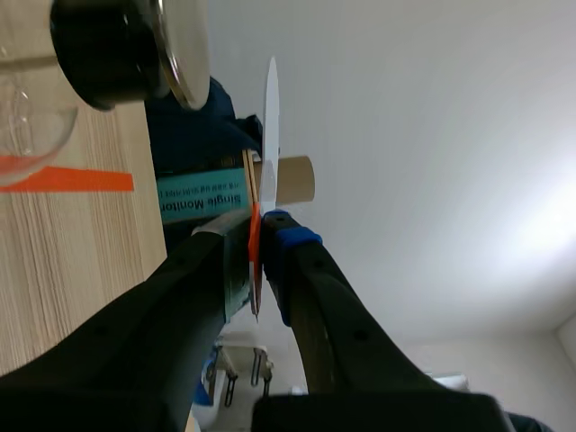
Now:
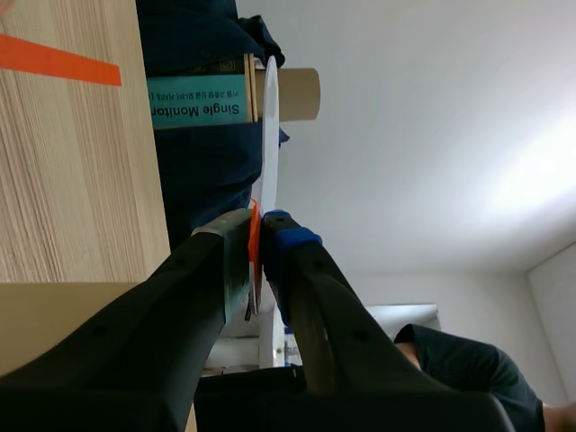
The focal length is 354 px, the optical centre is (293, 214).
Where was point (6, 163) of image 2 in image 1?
[34, 270]
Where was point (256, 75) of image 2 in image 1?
[254, 167]
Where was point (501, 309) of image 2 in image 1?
[537, 373]
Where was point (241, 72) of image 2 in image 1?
[241, 166]
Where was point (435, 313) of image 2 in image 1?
[465, 385]
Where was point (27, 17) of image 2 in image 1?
[59, 147]
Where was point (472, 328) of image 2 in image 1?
[509, 398]
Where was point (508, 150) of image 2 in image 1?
[506, 208]
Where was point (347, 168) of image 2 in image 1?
[352, 240]
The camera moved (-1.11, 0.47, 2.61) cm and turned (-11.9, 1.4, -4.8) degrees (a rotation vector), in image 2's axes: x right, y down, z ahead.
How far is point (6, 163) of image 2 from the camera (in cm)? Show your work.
Match in image 1: (34, 270)
Lens distortion: small
Without the rotation = (34, 270) rotated by (11.9, -1.4, 4.8) degrees = (21, 174)
Parallax in x = 21 − 6 = 15 px
Pixels from centre = 21 − 293 = -272 px
Depth = (focal length × move right − pixels from centre × move ahead) / parallax = (354 × (-1.11) − (-272) × 2.61) / 15 = (-392.94 − (-709.92)) / 15 = 316.98 / 15 = 21.1 cm
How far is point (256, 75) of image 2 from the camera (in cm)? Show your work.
Match in image 1: (254, 167)
Lens distortion: small
Without the rotation = (254, 167) rotated by (11.9, -1.4, 4.8) degrees = (250, 85)
Parallax in y = 85 − 75 = 10 px
Pixels from centre = 85 − 214 = -129 px
Depth = (focal length × move down − pixels from centre × move ahead) / parallax = (354 × 0.47 − (-129) × 2.61) / 10 = (166.38 − (-336.69)) / 10 = 503.07 / 10 = 50.3 cm
